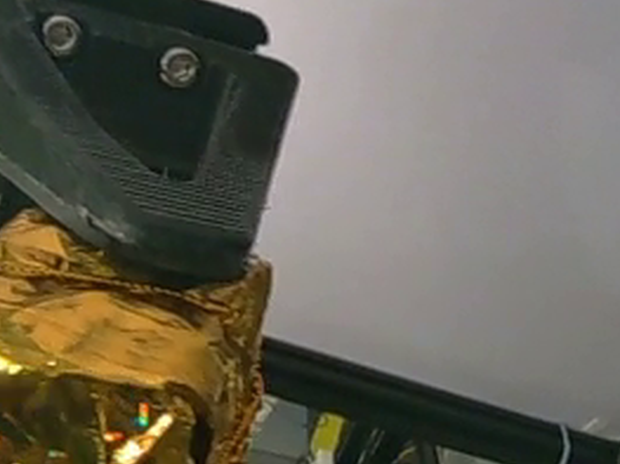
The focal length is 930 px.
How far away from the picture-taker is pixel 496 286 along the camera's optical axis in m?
0.659

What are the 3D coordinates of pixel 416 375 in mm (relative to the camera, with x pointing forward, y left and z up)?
(696, -77, -104)

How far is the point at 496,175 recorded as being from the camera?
61.7 centimetres

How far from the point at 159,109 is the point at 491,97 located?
0.467 metres

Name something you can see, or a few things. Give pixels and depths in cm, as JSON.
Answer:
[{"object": "parcel", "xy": [86, 434], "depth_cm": 8.6}]

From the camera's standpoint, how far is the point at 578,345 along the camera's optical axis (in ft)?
2.240

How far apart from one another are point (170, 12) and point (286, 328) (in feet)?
1.699

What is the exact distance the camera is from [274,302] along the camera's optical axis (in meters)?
0.664

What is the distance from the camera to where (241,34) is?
17.5cm

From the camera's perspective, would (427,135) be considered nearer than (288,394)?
Yes

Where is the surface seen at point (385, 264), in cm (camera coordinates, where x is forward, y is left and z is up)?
(65.0, -5.2, -2.2)

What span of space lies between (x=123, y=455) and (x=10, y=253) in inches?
1.11

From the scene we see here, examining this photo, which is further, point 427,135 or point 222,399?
point 427,135

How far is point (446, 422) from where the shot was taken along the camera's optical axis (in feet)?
2.285

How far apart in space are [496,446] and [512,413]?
0.027 m

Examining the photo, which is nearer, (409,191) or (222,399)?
(222,399)

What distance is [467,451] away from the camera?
705 millimetres

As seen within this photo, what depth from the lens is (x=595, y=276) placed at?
0.656 metres
